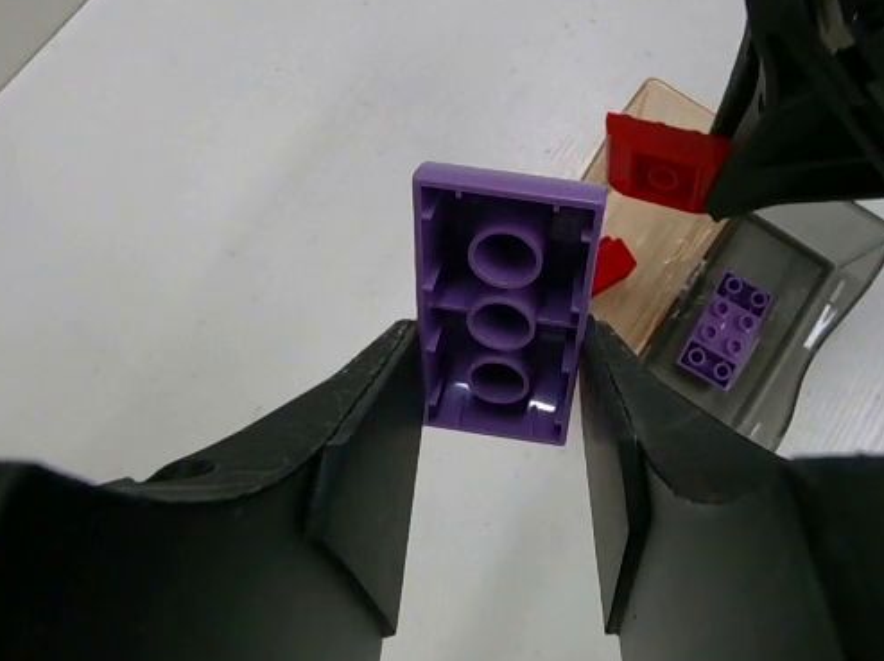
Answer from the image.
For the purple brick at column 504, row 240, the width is 1.2 inches.
